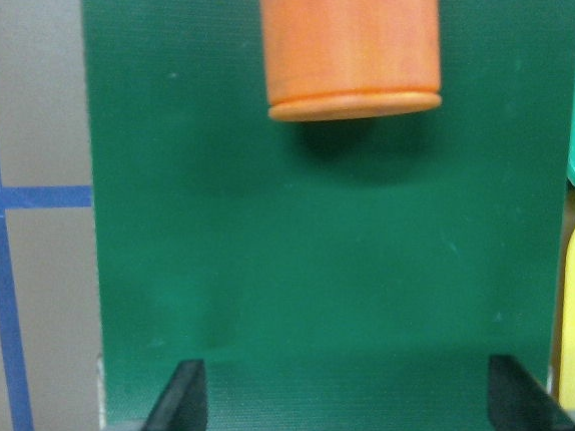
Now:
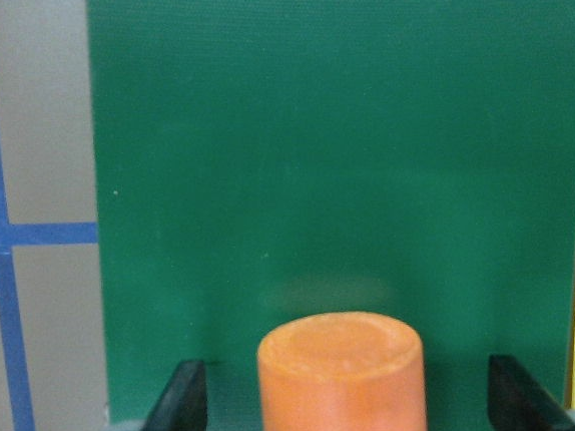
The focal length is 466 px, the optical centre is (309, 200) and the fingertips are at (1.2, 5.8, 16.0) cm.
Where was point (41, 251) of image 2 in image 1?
[35, 214]
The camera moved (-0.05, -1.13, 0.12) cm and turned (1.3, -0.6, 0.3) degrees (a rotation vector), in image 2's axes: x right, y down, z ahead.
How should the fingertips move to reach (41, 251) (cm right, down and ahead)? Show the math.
In image 1: (35, 214)
Lens distortion: small
Corrected for the turn = (35, 214) rotated by (-1.3, 0.6, -0.3) degrees = (41, 226)
Parallax in y = 226 - 251 = -25 px
Pixels from centre = 226 - 200 = 26 px
Depth = (focal length · move down - pixels from centre · move ahead) / parallax = (466 · (-1.13) - 26 · 0.12) / (-25) = (-526.58 - 3.12) / (-25) = -529.7 / (-25) = 21.2 cm
Right of the camera = (x - centre x) · depth / focal length = (41 - 309) · 21.2 / 466 = -12.2 cm
Down from the camera = (y - centre y) · depth / focal length = (251 - 200) · 21.2 / 466 = 2.3 cm
Offset = (right, down, depth) - fingertips = (-12.2, 2.3, 21.2) - (1.2, 5.8, 16.0) = (-13.4, -3.5, 5.2) cm
Between the fingers? no
